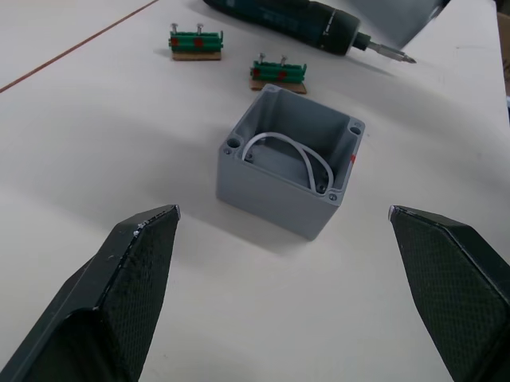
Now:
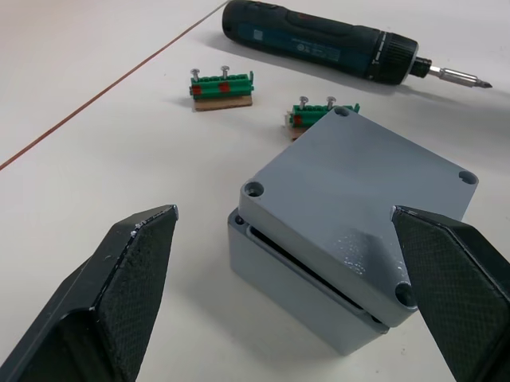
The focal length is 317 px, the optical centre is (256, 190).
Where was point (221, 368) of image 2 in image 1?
[185, 234]
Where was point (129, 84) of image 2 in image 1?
[116, 33]
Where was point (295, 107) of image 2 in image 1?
[255, 62]
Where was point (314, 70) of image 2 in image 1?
[276, 37]
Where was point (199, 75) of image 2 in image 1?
[177, 29]
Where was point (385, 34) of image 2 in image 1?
[334, 11]
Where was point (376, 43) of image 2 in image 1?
[326, 17]
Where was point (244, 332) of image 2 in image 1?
[202, 214]
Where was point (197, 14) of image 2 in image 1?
out of view
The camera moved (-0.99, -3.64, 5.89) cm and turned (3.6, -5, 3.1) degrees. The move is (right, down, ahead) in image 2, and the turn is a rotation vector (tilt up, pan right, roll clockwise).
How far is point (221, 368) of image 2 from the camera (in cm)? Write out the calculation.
In image 1: (185, 234)
Lens distortion: small
Without the rotation = (185, 234) rotated by (-3.6, 5, -3.1) degrees = (216, 257)
Shift in y = 257 - 368 = -111 px
Pixels from centre = 257 - 190 = 67 px
Depth = (focal length · move down - pixels from centre · move ahead) / shift = (317 · (-3.64) - 67 · 5.89) / (-111) = (-1153.88 - 394.63) / (-111) = -1548.51 / (-111) = 14.0 cm
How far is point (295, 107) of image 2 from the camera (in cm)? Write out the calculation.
In image 1: (255, 62)
Lens distortion: small
Without the rotation = (255, 62) rotated by (-3.6, 5, -3.1) degrees = (276, 84)
Shift in y = 84 - 107 = -23 px
Pixels from centre = 84 - 190 = -106 px
Depth = (focal length · move down - pixels from centre · move ahead) / shift = (317 · (-3.64) - (-106) · 5.89) / (-23) = (-1153.88 - (-624.34)) / (-23) = -529.54 / (-23) = 23.0 cm
